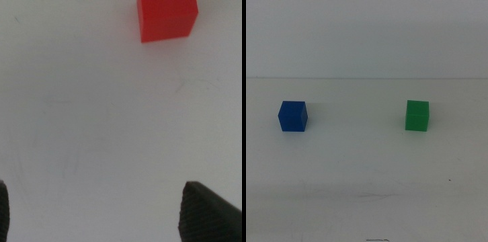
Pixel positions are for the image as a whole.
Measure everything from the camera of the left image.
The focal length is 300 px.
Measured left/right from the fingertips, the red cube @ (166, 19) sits 75mm to the right.
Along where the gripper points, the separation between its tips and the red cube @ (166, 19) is 197mm.
